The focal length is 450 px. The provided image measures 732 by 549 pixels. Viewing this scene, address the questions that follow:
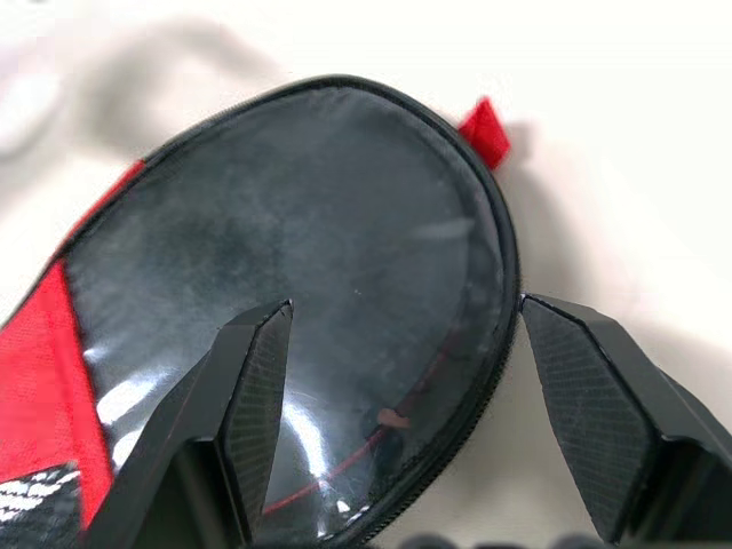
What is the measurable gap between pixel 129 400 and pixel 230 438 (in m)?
0.11

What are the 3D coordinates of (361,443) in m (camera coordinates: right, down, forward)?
(0.001, 0.044, 0.118)

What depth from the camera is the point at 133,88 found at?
26.5 centimetres

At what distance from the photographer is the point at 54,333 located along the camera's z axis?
16.9 cm

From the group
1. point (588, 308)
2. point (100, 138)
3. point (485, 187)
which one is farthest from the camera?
point (100, 138)

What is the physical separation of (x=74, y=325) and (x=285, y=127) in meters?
0.11

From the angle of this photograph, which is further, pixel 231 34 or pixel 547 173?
pixel 231 34

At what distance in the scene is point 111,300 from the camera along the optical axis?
0.17 m

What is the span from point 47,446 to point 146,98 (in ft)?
0.64

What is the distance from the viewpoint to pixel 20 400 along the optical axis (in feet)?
0.52

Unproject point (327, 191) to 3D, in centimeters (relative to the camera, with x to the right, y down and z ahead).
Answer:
(-1.2, -3.1, 16.7)

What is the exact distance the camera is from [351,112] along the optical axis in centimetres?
17.8

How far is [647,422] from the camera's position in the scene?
62mm

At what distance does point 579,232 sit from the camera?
0.15 meters

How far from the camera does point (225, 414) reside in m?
0.06

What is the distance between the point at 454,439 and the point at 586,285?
67 mm

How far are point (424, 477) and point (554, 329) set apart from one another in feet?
0.16

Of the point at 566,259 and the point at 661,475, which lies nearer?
the point at 661,475

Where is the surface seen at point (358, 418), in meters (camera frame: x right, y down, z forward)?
(0.000, 0.039, 0.122)

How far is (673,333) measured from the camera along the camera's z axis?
126 millimetres

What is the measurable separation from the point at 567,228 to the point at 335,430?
0.10m

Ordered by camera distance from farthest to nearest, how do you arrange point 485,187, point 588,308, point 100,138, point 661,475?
1. point 100,138
2. point 485,187
3. point 588,308
4. point 661,475

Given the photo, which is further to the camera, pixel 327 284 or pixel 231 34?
pixel 231 34
